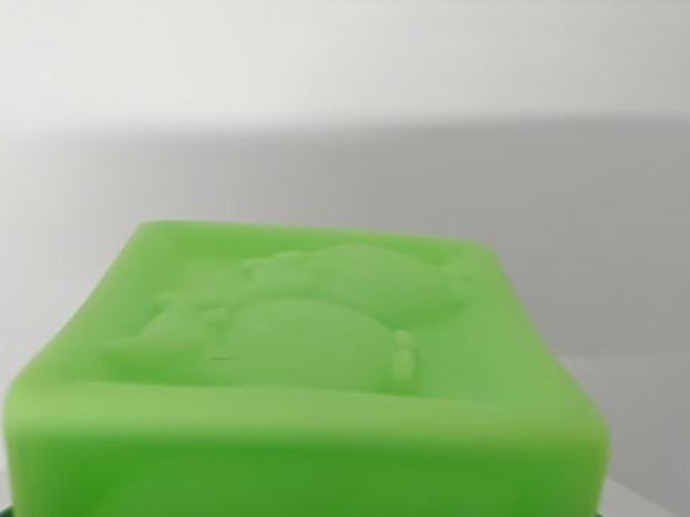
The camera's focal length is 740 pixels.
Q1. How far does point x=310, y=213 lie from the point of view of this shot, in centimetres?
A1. It's 17.5 centimetres away.

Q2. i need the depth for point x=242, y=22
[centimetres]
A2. Point x=242, y=22 sits about 16.0 centimetres away.

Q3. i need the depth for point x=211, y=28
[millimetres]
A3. I'd estimate 160 millimetres.

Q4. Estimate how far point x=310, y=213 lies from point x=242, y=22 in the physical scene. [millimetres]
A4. approx 46 millimetres

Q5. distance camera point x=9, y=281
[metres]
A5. Somewhere near 0.179 metres.

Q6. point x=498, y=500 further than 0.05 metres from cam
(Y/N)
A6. Y.

